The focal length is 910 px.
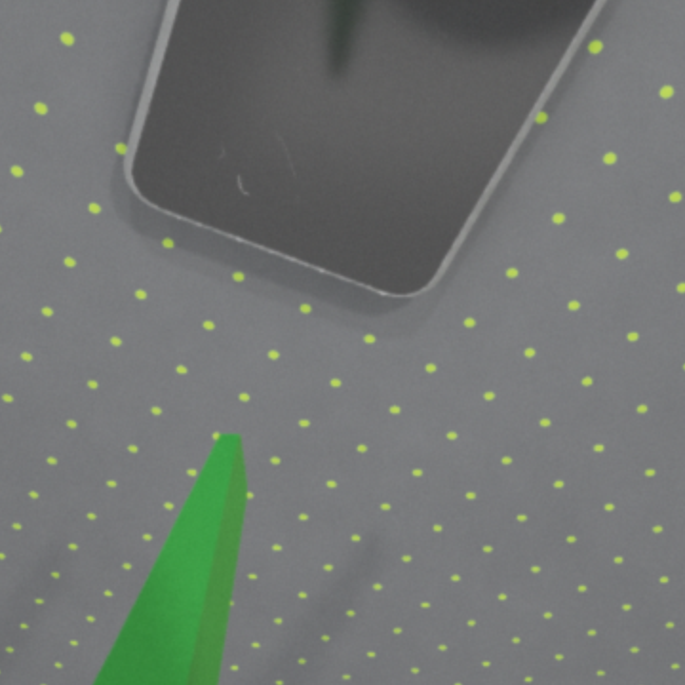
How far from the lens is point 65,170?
19.0 cm

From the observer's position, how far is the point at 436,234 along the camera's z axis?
0.182m

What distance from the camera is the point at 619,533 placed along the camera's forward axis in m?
0.251

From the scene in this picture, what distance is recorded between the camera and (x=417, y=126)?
0.546ft

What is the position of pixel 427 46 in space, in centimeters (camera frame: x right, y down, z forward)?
(1.5, -5.2, 15.6)

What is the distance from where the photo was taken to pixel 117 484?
25.6 cm

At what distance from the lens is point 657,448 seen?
0.227 metres

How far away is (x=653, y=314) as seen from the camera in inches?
7.87

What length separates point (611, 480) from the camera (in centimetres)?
23.7

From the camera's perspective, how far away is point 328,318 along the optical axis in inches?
8.26
